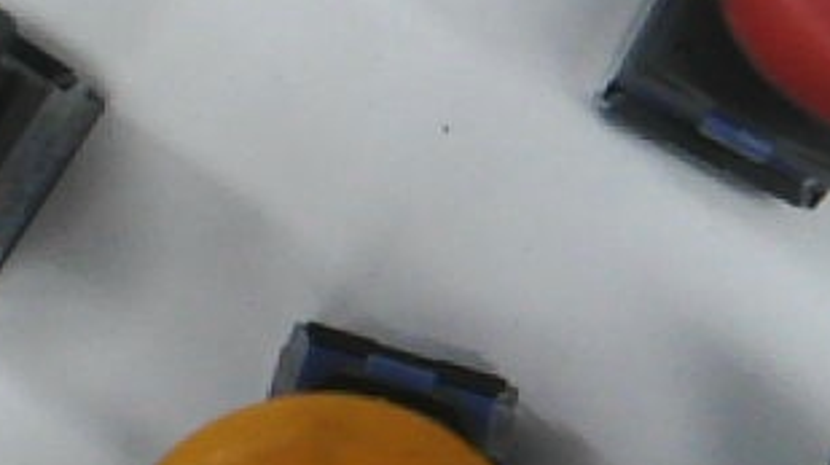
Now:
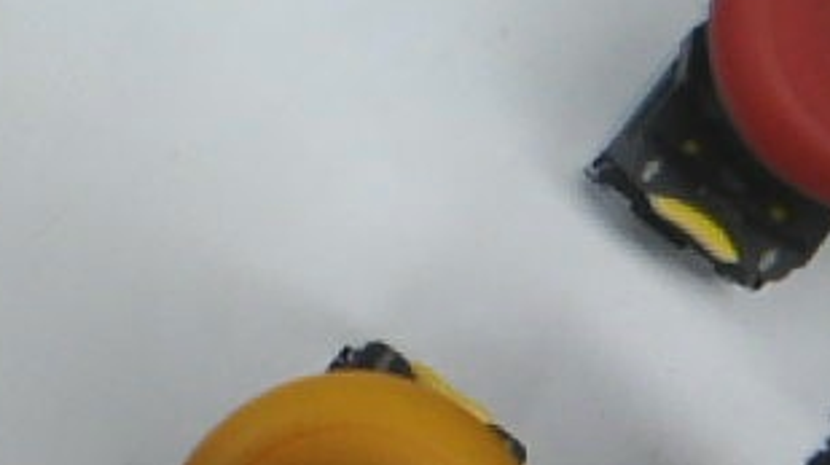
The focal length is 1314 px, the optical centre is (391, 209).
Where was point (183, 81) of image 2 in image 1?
out of view
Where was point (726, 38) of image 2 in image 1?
moved
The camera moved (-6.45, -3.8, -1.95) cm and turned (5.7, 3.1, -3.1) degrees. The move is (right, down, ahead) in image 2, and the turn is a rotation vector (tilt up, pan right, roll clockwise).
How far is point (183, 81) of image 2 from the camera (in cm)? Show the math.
Match in image 1: out of view, so can't triangulate
Estimated depth ≈ 20.5 cm
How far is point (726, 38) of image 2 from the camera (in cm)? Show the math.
Match in image 1: it moved, so can't triangulate
Estimated depth ≈ 13.3 cm
